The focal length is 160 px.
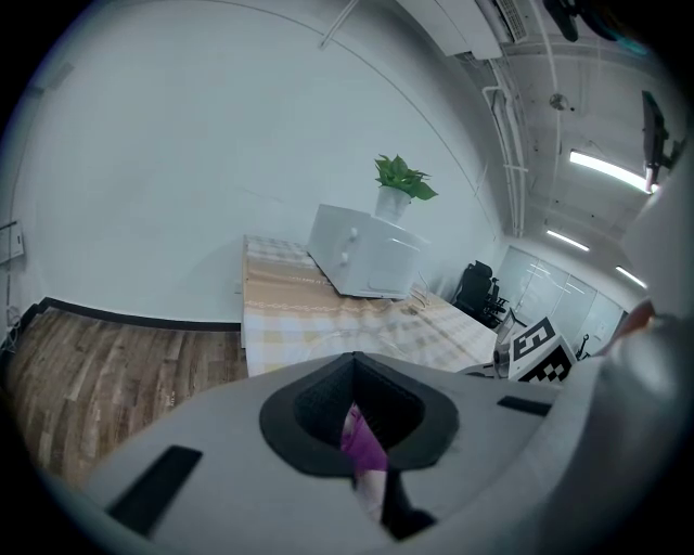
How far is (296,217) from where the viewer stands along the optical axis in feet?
3.17

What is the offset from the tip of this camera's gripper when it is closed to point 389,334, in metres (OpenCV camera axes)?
(0.091, 0.095, 0.273)

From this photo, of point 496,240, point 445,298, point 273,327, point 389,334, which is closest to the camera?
point 273,327

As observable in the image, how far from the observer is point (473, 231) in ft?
8.04

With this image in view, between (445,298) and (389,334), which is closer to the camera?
(389,334)

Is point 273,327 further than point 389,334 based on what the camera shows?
No

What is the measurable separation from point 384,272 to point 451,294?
3.27 meters

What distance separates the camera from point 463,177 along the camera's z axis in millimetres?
1709

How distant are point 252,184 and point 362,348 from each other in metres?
0.96

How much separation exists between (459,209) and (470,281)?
39.25 inches

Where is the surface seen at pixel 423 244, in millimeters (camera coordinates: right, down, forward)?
(260, -105, 541)

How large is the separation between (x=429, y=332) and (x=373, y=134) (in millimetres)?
1275

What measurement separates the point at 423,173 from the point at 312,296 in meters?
0.49

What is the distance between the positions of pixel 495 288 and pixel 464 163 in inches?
178.61

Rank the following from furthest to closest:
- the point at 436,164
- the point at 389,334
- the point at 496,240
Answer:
the point at 496,240 > the point at 436,164 > the point at 389,334

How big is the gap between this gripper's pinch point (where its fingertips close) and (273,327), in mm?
230

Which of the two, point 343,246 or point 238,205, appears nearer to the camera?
point 343,246

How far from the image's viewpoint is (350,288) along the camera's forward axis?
480 millimetres

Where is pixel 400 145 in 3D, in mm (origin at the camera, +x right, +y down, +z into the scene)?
(416, -1045, 1097)

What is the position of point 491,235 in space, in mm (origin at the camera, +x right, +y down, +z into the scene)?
(3369, -911, 3106)

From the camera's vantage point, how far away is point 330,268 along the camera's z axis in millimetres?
552

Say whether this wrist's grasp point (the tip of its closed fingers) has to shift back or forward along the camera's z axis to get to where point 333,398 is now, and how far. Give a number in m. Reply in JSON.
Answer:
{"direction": "back", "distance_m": 0.032}

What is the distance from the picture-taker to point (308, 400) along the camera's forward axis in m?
0.06

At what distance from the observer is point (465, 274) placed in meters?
1.90

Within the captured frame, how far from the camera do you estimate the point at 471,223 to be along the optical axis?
90.56 inches

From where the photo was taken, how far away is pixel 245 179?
72.3 cm

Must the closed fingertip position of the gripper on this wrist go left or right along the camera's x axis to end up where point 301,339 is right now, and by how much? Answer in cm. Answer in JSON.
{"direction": "left", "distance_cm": 9.4}
